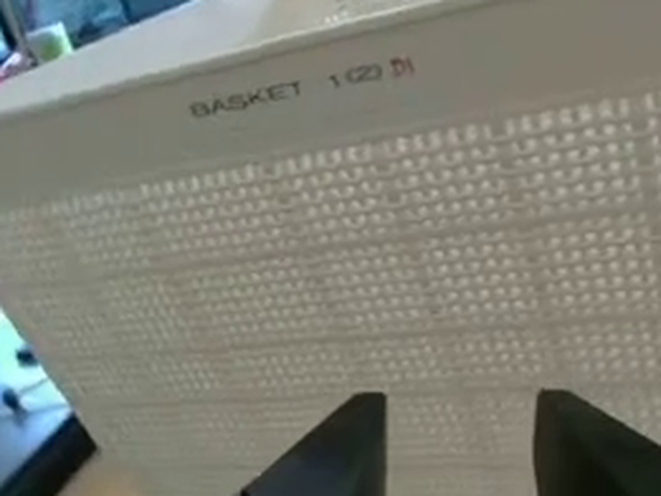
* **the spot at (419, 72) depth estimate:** 0.160m
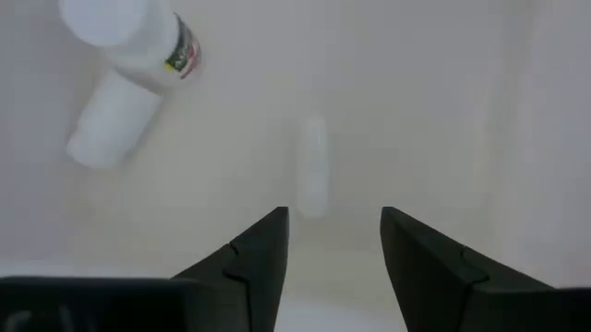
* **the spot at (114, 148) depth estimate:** 0.228m
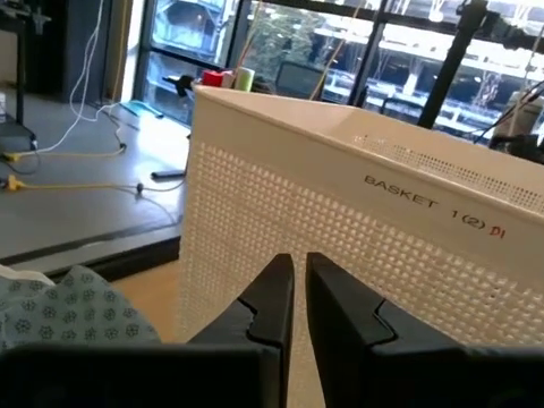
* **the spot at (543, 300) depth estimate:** 0.135m
